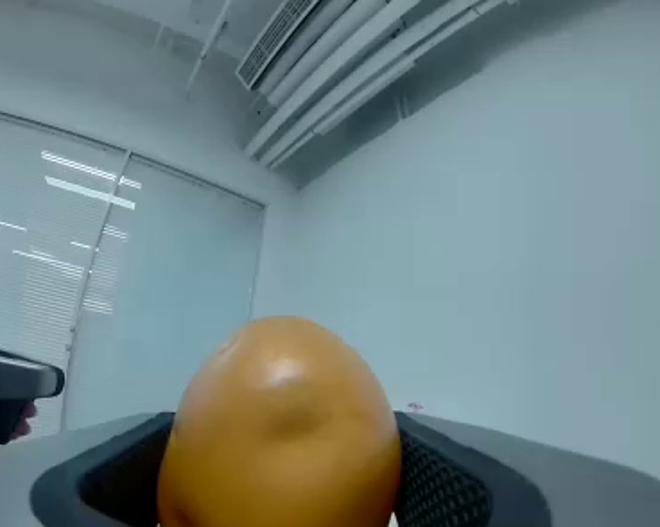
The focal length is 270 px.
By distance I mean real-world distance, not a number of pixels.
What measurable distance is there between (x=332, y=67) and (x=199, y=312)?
176.4 centimetres

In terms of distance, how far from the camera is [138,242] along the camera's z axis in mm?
1451

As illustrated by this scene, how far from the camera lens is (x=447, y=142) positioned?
1.403m

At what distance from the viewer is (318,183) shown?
7.376 ft

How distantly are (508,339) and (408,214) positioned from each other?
80.9 cm

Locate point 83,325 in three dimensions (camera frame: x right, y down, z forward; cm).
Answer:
(-137.1, 33.4, 111.9)

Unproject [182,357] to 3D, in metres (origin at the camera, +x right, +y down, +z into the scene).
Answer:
(-0.919, 0.592, 1.475)

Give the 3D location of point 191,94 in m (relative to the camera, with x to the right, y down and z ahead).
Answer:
(-1.137, -1.490, 1.944)

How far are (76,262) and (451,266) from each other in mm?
1997

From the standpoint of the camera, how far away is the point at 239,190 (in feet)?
6.668

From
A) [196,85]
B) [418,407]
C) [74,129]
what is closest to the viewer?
[418,407]

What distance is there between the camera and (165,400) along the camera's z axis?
1331mm

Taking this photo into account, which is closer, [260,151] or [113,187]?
[113,187]

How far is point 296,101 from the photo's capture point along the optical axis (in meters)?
1.696

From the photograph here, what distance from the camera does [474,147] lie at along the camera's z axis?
127.1cm

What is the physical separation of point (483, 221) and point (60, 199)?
2293 millimetres

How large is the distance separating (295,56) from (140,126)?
1205 mm

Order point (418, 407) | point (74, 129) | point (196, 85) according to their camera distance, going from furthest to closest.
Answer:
1. point (196, 85)
2. point (74, 129)
3. point (418, 407)

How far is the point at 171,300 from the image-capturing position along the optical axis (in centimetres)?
151.8

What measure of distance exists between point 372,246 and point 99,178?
1.789m

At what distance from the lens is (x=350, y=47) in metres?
1.348

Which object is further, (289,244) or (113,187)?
(289,244)

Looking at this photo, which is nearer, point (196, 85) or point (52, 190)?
point (52, 190)
